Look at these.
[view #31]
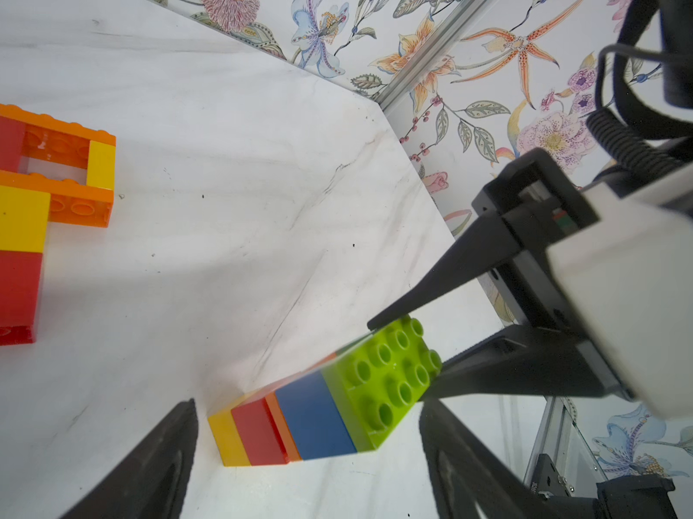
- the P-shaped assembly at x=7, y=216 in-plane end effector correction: Left 16.6 cm; up 3.3 cm.
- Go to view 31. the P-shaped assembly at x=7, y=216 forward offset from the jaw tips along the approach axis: 8.8 cm.
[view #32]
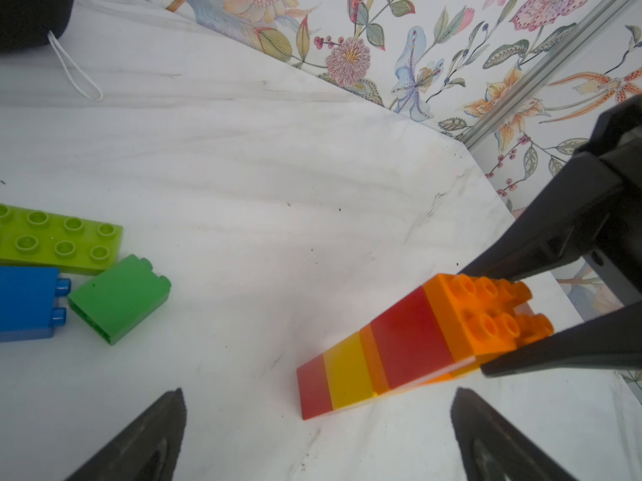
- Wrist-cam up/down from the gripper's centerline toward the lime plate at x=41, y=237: Up.
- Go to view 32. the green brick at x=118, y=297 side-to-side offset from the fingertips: Left 11.3 cm.
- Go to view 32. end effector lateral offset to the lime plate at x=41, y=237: Left 15.7 cm.
